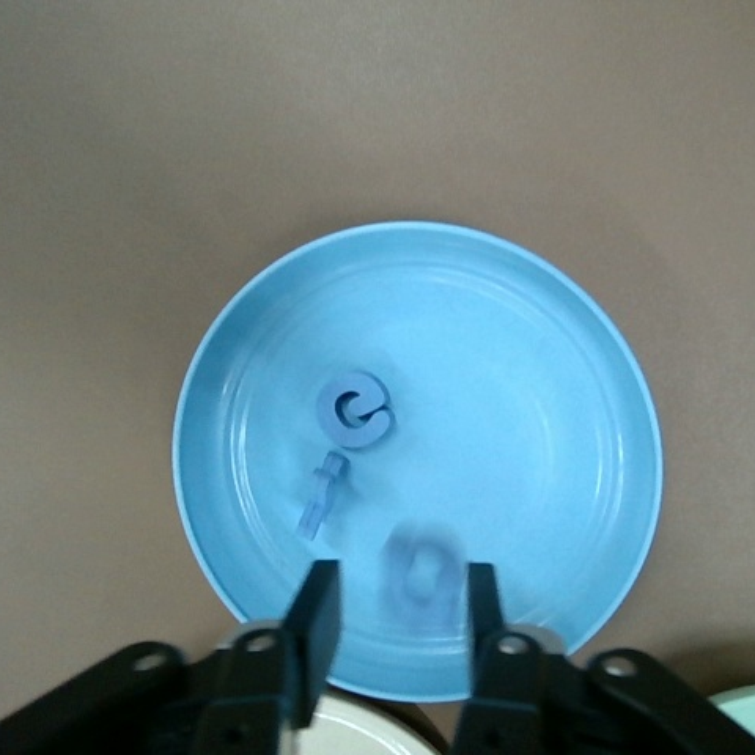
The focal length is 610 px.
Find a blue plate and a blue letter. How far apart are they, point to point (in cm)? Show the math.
Blue plate: at (562, 395), depth ≈ 25.1 cm
Blue letter: at (423, 574), depth ≈ 26.9 cm
Difference in the image plane ≈ 9.8 cm
Depth difference = 26.9 - 25.1 = 1.8 cm
Straight-line distance = √(difference in the image plane² + depth difference²) = √(9.8² + 1.8²) = 10.0 cm
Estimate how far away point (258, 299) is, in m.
0.242
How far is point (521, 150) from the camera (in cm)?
24.7
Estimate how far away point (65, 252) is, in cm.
27.1
